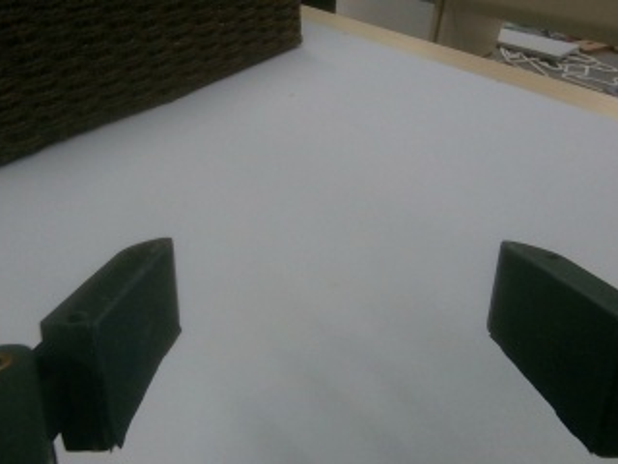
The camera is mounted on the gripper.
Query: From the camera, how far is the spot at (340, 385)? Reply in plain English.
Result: In camera coordinates, the spot at (340, 385) has a depth of 19.6 centimetres.
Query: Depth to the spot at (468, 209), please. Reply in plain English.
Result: The distance between the lens and the spot at (468, 209) is 28.5 centimetres.
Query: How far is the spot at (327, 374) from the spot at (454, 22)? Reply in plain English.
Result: The distance separating the spot at (327, 374) and the spot at (454, 22) is roughly 179.7 centimetres.
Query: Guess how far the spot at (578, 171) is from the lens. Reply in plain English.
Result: The photo places the spot at (578, 171) at a depth of 31.5 centimetres.
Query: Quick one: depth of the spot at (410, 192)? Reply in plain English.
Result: Looking through the camera, the spot at (410, 192) is about 29.7 centimetres away.
